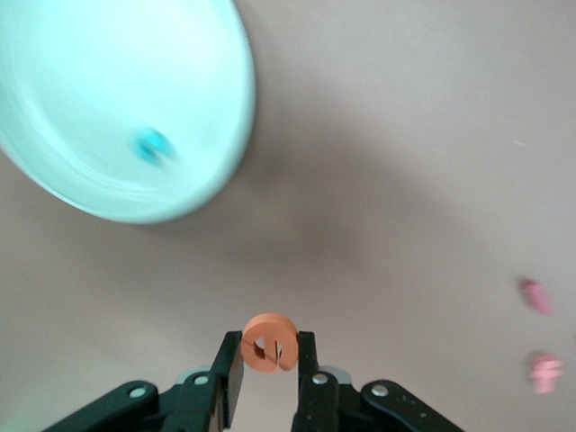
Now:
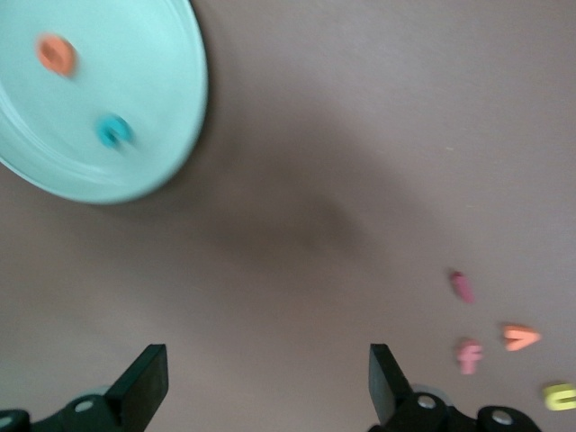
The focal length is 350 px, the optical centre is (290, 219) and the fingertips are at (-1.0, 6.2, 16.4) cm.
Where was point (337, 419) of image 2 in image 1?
out of view
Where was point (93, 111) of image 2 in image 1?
[128, 124]
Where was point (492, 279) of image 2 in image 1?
[573, 286]
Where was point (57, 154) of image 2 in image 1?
[92, 171]
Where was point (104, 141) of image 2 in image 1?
[140, 156]
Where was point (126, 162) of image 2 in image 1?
[165, 177]
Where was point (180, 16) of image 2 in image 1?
[221, 17]
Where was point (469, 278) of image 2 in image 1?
[545, 287]
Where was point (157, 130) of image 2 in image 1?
[197, 142]
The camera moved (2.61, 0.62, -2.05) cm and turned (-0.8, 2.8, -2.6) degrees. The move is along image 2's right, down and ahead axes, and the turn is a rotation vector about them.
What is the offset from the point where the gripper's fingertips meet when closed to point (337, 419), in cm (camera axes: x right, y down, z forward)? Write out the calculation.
Same point in image 1: out of view, so can't triangulate
Depth ≈ 36.4 cm
Right of the camera ≈ 4.9 cm
Down from the camera ≈ 21.0 cm
Offset = (right, down, depth) - fingertips = (4.9, 21.0, 36.4) - (-1.0, 6.2, 16.4) = (5.9, 14.8, 20.0) cm
If I closed now, would that point be between the fingertips? no
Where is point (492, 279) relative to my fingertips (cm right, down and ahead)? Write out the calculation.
Same point in image 1: (573, 286)
Lens distortion: small
Without the rotation = (573, 286) rotated by (0.8, -2.8, 2.6) degrees = (542, 290)
Parallax in x = 542 - 492 = 50 px
Pixels from centre = 542 - 290 = 252 px
Depth = (focal length * move right - pixels from centre * move ahead) / parallax = (350 * 2.61 - 252 * (-2.05)) / 50 = (913.5 - (-516.6)) / 50 = 1430.1 / 50 = 28.6 cm
Right of the camera ≈ 16.7 cm
Down from the camera ≈ 4.9 cm
Offset = (right, down, depth) - fingertips = (16.7, 4.9, 28.6) - (-1.0, 6.2, 16.4) = (17.7, -1.3, 12.2) cm
If I closed now, would that point be between the fingertips? no
